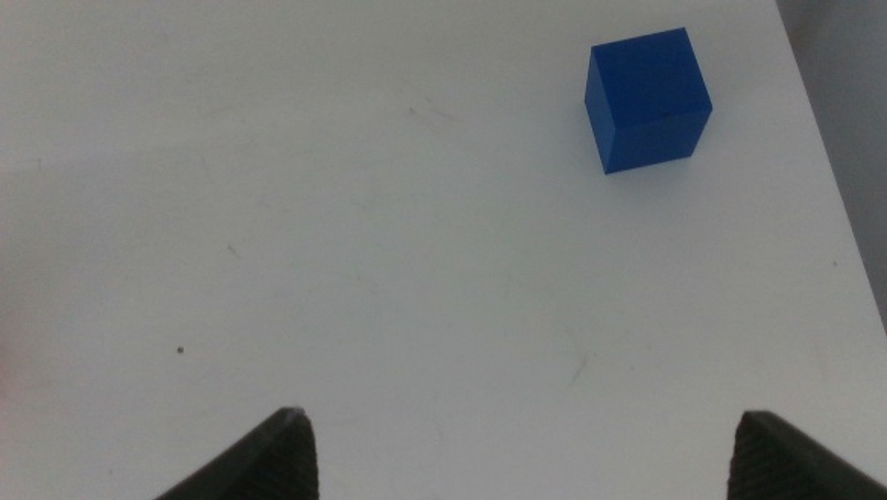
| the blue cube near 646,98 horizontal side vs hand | Right |
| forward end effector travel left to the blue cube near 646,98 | 26 cm |
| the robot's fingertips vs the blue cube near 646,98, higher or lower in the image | Lower |
